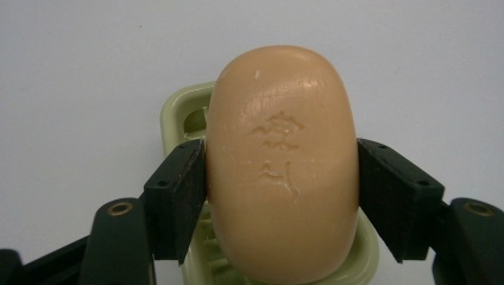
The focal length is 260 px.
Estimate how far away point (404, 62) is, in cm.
20.1
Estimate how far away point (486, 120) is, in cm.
17.7
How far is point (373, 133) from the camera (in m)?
0.172
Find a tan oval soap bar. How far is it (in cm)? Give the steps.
Location: (282, 168)
Edge pixels: (207, 165), (357, 165)
Span in pixels = 357 − 207 = 150 px
Actual span ≈ 5.1 cm
Depth = focal length × actual span ÷ span in pixels = 260 × 5.1 ÷ 150 = 8.8 cm
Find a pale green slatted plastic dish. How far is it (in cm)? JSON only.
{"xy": [207, 268], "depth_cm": 11.1}
